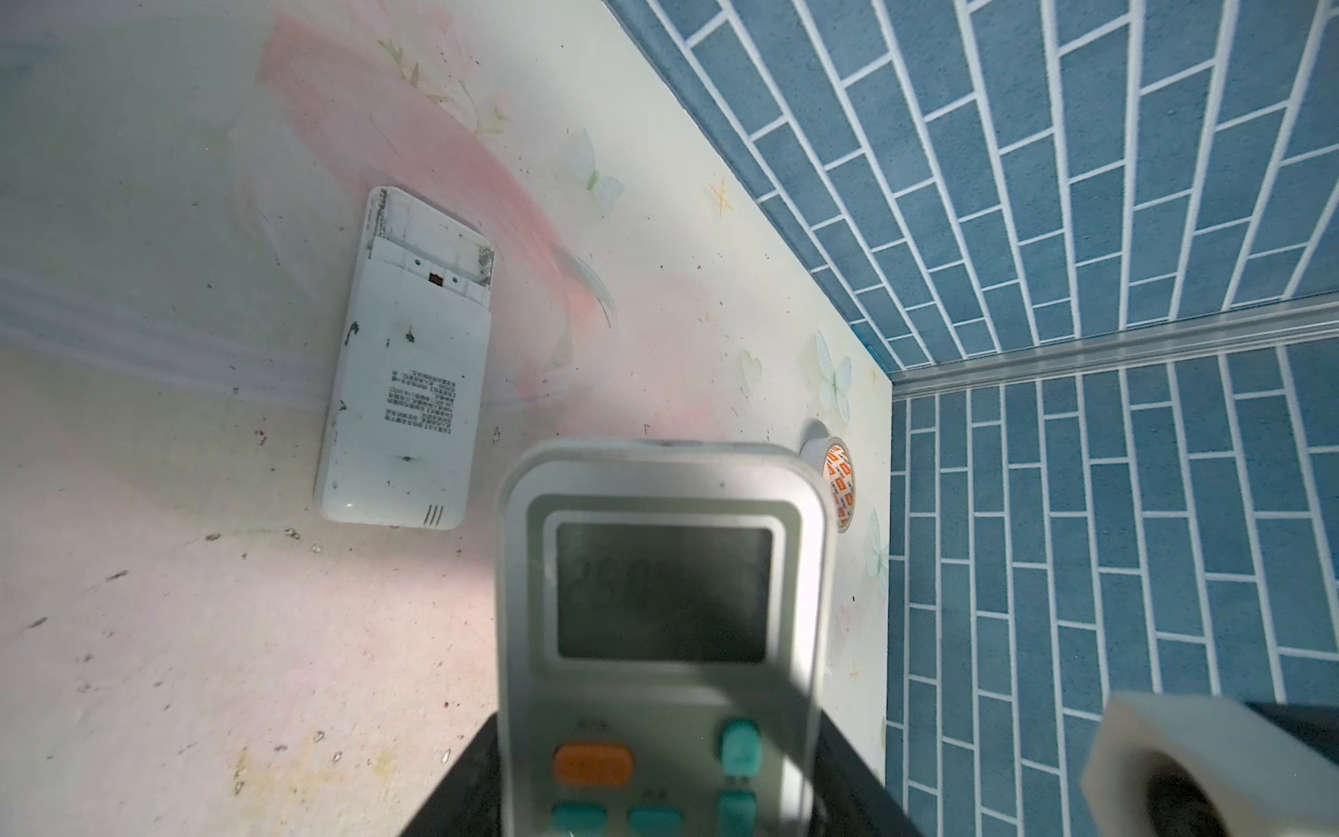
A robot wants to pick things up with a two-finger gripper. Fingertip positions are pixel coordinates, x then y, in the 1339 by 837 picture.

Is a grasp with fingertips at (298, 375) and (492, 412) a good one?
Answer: Yes

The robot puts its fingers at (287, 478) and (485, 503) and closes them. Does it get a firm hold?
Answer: No

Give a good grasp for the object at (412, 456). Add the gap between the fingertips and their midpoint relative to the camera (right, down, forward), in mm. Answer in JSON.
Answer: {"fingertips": [[305, 331], [496, 388]], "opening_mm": 78, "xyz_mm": [-103, -38, 203]}

